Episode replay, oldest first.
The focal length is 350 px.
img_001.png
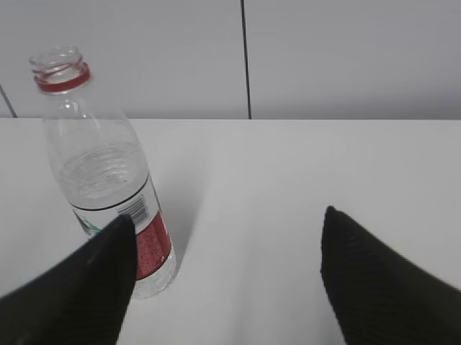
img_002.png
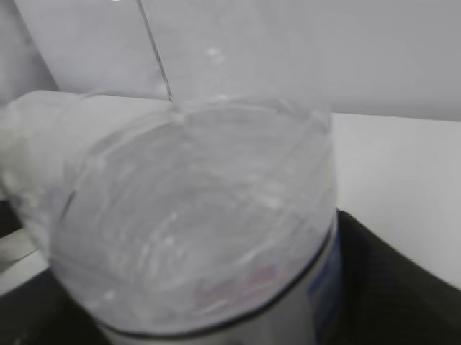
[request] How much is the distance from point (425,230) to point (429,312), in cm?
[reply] about 16.9 cm
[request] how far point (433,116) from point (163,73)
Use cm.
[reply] about 33.7 cm
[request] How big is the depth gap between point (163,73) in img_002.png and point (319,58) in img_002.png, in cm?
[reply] about 14.1 cm
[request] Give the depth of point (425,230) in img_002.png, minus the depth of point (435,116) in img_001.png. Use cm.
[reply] -32.5 cm
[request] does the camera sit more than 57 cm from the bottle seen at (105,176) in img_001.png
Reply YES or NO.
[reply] NO
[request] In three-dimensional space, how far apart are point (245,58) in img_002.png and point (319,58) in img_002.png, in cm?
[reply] about 8.9 cm
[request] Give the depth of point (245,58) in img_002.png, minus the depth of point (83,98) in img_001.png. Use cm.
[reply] 18.3 cm
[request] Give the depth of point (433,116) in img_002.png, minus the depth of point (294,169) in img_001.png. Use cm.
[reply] -12.6 cm
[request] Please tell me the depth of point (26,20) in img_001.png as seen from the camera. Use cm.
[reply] about 51.6 cm
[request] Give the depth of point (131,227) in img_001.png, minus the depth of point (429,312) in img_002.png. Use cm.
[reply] 4.8 cm
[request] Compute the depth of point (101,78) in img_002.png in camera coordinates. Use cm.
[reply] about 58.9 cm
